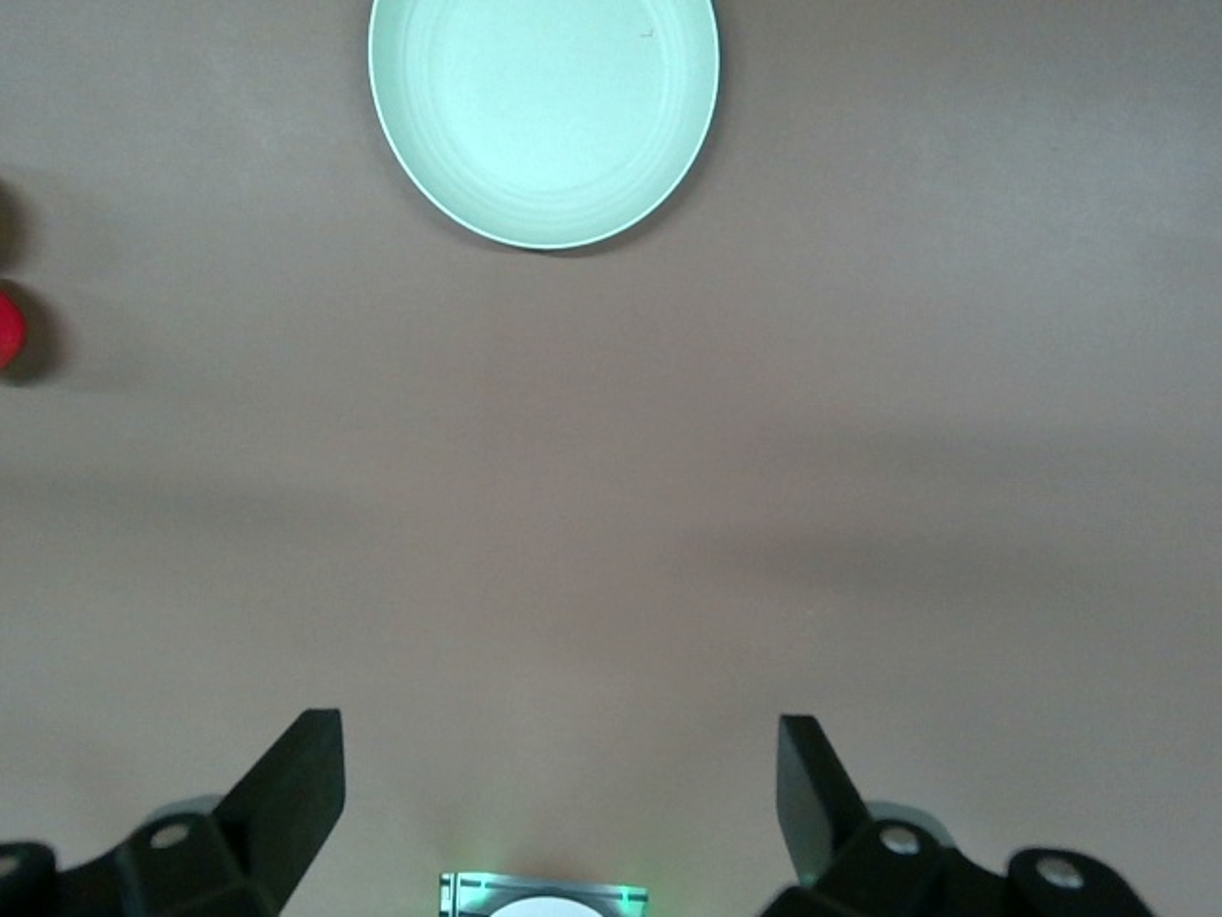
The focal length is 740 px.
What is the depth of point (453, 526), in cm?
58.3
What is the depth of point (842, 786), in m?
0.12
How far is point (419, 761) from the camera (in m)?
0.64
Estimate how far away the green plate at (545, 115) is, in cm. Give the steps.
Real size ~ 21.6 cm
Edges: (382, 126), (709, 126)
Apparent size = 709 - 382 = 327 px
Distance = focal length * real size / apparent size = 740 * 21.6 / 327 = 48.9 cm
